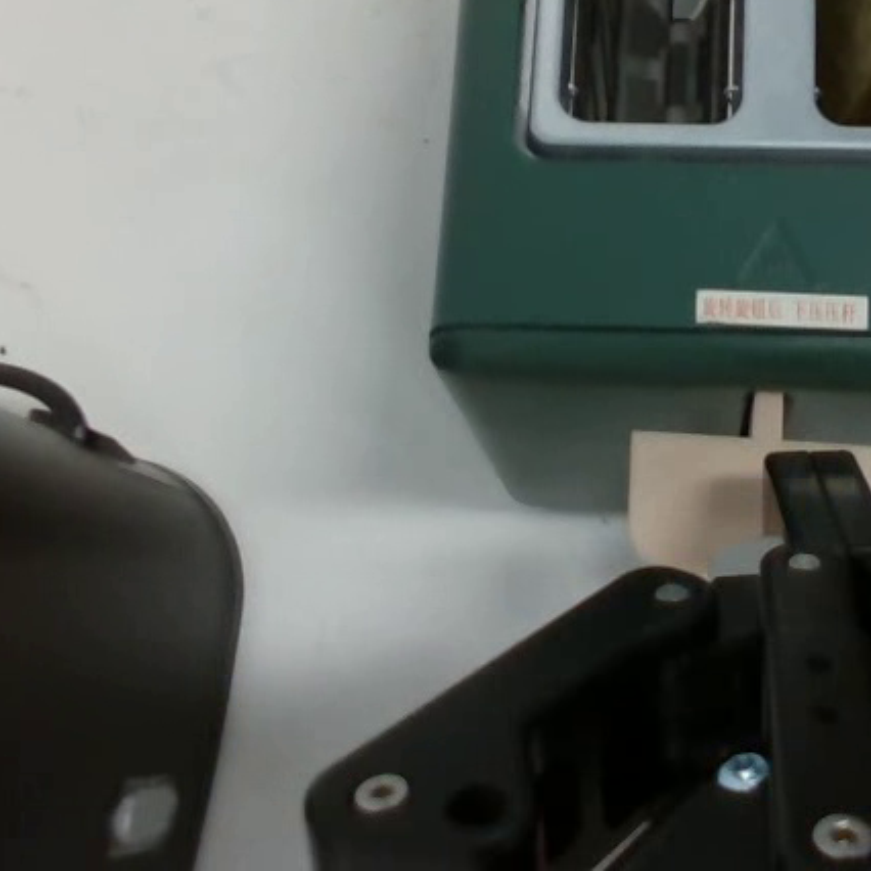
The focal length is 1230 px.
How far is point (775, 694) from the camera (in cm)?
11.5
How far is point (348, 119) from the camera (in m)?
0.411
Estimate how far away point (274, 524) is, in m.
0.368
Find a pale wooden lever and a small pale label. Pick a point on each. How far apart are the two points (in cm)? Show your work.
Pale wooden lever: pixel (700, 497), depth ≈ 22.4 cm
Small pale label: pixel (782, 309), depth ≈ 22.0 cm
Gap across the image ≈ 3.7 cm
Depth gap = 22.4 − 22.0 = 0.4 cm
Distance = √(gap across the image² + depth gap²) = √(3.7² + 0.4²) = 3.7 cm
